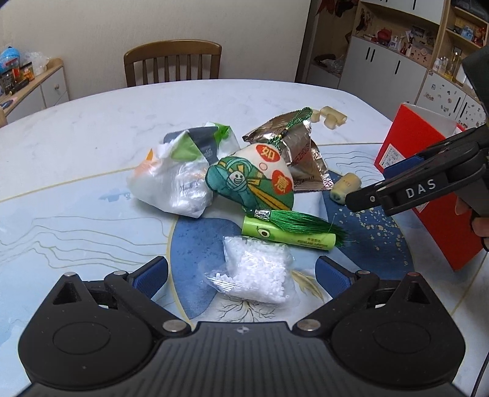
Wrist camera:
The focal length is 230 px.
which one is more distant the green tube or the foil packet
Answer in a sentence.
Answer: The foil packet is further away.
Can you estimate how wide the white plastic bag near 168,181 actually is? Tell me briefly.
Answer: The white plastic bag near 168,181: about 6.4 cm.
